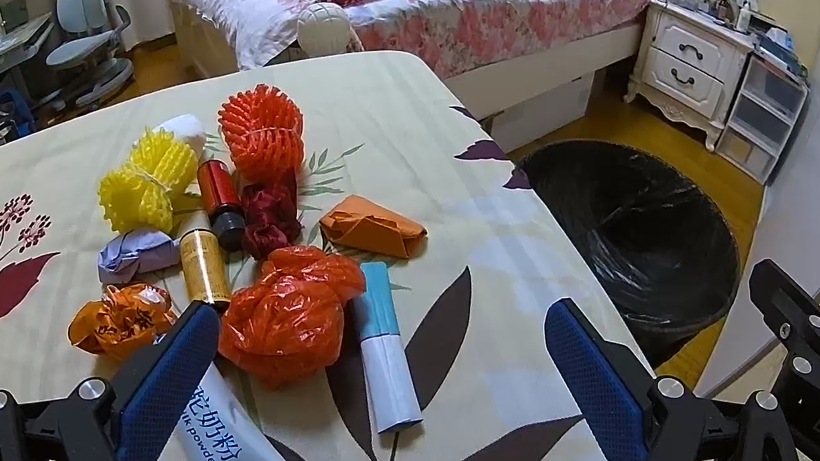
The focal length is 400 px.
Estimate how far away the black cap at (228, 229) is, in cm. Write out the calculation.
True size ≈ 2.4 cm
Edge pixels: (228, 211), (228, 252)
Size in pixels = 252 − 211 = 41 px
Distance from the camera = focal length × true size / size in pixels = 400 × 2.4 / 41 = 23.4 cm
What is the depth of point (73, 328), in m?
0.147
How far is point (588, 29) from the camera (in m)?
1.179
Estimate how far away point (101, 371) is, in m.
0.160
